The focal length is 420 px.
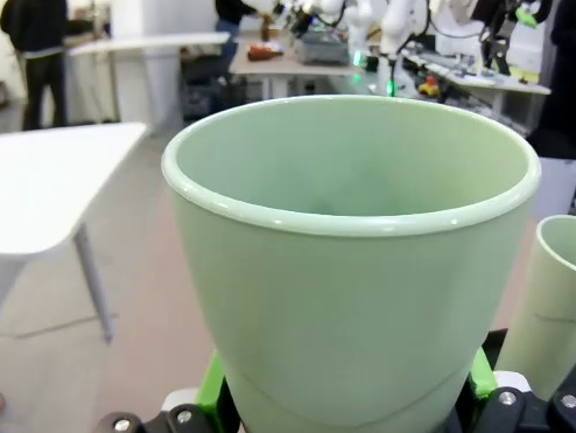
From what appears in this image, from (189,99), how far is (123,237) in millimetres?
1114

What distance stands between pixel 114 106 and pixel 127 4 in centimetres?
92.0

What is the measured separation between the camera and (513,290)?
0.46 m

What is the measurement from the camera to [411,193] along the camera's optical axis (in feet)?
0.39

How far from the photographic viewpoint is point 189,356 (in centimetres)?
38.4

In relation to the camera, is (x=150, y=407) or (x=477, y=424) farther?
(x=150, y=407)

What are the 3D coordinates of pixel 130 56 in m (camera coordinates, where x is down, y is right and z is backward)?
(-1.303, -1.319, -3.187)

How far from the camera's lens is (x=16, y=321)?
148.7 cm

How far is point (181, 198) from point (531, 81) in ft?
7.25

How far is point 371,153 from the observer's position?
4.75 inches

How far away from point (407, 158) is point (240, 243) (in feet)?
0.23

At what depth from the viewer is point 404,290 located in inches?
2.37

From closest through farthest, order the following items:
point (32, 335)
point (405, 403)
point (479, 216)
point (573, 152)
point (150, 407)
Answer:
point (479, 216) → point (405, 403) → point (150, 407) → point (32, 335) → point (573, 152)

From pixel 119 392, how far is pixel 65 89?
11.685 ft

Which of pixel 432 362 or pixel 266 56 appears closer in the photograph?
pixel 432 362

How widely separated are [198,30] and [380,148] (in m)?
4.91

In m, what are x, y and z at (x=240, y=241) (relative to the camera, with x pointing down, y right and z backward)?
(0.004, -0.007, -0.062)

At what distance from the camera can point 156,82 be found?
346.8cm

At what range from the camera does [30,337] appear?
142.2 centimetres

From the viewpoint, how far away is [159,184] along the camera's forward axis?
267.0 centimetres

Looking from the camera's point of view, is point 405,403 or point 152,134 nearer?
point 405,403

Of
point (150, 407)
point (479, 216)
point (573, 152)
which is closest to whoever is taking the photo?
point (479, 216)

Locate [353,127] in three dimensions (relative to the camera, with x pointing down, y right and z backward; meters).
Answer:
(-0.025, 0.019, -0.119)
